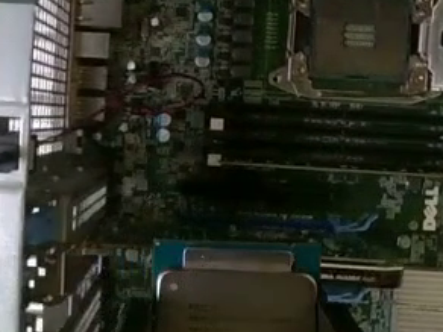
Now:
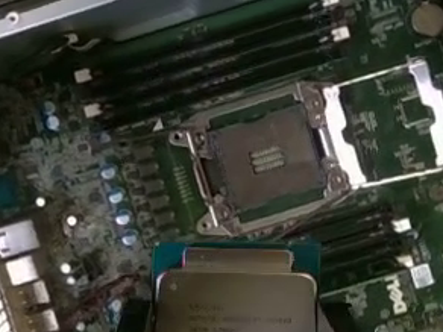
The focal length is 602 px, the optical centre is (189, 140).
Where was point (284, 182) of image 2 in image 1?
[367, 63]
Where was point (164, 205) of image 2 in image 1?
[247, 41]
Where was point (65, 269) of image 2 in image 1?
[131, 66]
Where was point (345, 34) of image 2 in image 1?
out of view
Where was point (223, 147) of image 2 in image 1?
[323, 9]
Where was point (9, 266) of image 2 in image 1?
[85, 35]
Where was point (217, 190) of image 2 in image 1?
[301, 48]
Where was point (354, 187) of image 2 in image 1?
[434, 89]
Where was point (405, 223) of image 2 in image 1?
out of view
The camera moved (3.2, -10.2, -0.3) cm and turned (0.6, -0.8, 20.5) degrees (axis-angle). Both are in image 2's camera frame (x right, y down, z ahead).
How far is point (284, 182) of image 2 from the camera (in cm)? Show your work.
Same point in image 1: (367, 63)
Lens distortion: small
Without the rotation = (367, 63) rotated by (-0.6, 0.8, -20.5) degrees = (338, 10)
Parallax in y = 10 - 182 = -172 px
Pixels from centre = 10 - 140 = -130 px
Depth = (focal length · move down - pixels from centre · move ahead) / parallax = (602 · (-10.2) - (-130) · (-0.3)) / (-172) = (-6140.4 - 39) / (-172) = -6179.4 / (-172) = 35.9 cm
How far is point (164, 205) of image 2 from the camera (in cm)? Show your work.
Same point in image 1: (247, 41)
Lens distortion: small
Without the rotation = (247, 41) rotated by (-0.6, 0.8, -20.5) degrees = (218, 32)
Parallax in y = 32 - 205 = -173 px
Pixels from centre = 32 - 140 = -108 px
Depth = (focal length · move down - pixels from centre · move ahead) / parallax = (602 · (-10.2) - (-108) · (-0.3)) / (-173) = (-6140.4 - 32.4) / (-173) = -6172.8 / (-173) = 35.7 cm
